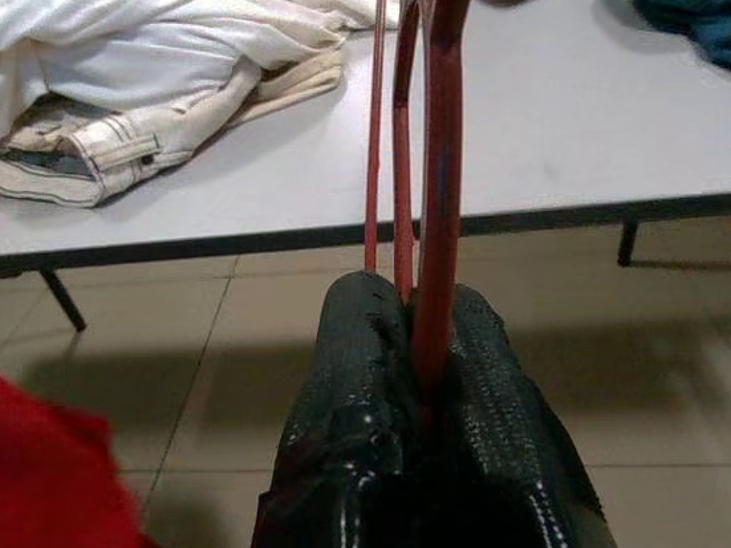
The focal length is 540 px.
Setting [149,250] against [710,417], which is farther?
[710,417]

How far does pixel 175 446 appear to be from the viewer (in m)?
1.074

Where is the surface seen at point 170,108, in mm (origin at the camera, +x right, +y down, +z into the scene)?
(-143, -121, 387)

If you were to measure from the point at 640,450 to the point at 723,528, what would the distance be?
14.5 centimetres

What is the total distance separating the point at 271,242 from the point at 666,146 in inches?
9.99

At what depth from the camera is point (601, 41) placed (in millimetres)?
461

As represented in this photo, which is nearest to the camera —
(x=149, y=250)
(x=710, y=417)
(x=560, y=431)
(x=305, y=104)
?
(x=560, y=431)

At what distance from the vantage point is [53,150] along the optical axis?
1.281ft

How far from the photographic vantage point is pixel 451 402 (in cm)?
6.4

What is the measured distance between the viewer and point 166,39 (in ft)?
1.251

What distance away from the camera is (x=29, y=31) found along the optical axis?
0.360 m

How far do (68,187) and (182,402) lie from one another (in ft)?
2.838

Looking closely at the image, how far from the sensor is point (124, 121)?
1.209ft

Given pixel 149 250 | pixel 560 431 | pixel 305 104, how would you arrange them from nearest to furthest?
pixel 560 431 → pixel 149 250 → pixel 305 104

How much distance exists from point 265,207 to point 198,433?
87.4cm

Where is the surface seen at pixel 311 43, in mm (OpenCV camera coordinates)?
(-49, -210, 479)

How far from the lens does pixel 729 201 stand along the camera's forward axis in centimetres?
30.0

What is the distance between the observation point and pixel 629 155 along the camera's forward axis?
33.2 centimetres

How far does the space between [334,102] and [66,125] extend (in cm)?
20.4

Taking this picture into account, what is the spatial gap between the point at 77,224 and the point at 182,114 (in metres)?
0.108

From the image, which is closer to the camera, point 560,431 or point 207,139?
point 560,431

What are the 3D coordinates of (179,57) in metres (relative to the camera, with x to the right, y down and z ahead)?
(-0.137, -0.159, 0.388)
